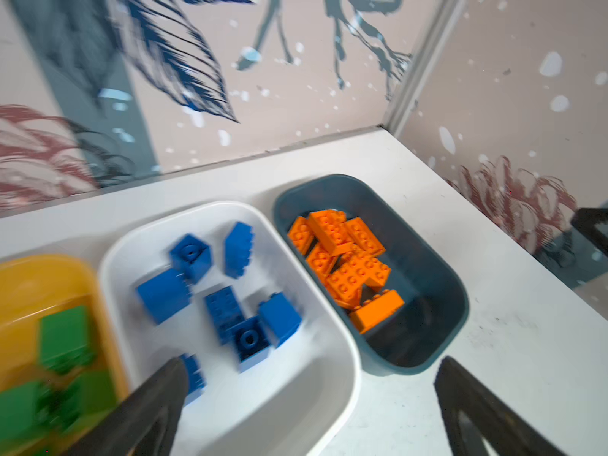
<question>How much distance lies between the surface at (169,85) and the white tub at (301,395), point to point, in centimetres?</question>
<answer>40.3 cm</answer>
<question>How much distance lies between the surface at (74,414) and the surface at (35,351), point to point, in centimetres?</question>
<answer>7.7 cm</answer>
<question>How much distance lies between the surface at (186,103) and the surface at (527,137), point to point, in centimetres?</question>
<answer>59.9 cm</answer>
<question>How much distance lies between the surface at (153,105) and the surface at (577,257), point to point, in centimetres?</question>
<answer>75.8 cm</answer>
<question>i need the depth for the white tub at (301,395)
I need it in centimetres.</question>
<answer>26.1 cm</answer>
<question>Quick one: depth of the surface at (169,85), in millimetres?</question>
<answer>359 mm</answer>
